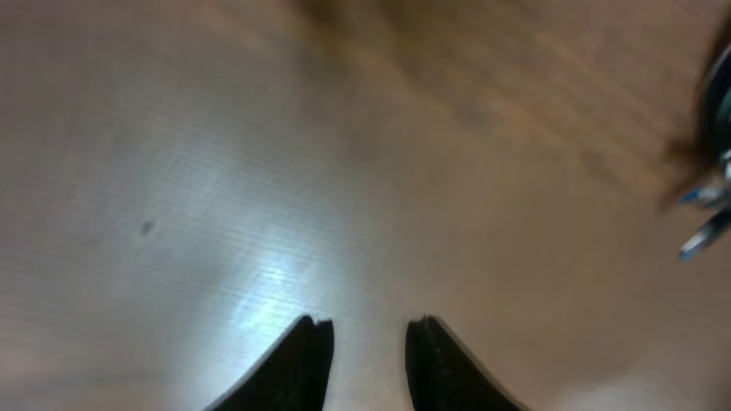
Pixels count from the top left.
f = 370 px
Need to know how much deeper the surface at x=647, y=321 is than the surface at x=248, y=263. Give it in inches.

Approx. 2.8 in.

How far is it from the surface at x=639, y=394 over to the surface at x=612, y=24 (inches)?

Approx. 11.0 in.

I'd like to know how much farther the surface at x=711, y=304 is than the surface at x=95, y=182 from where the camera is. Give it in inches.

Approx. 4.0 in.

